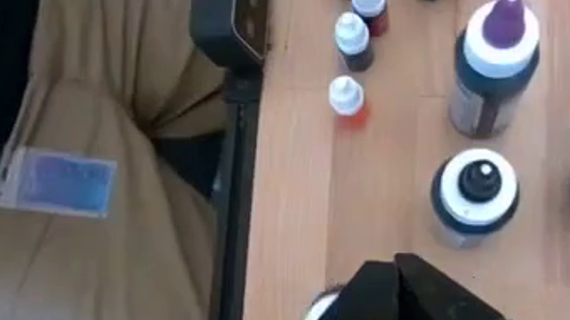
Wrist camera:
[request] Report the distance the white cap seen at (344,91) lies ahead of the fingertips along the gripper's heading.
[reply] ~17.0 cm
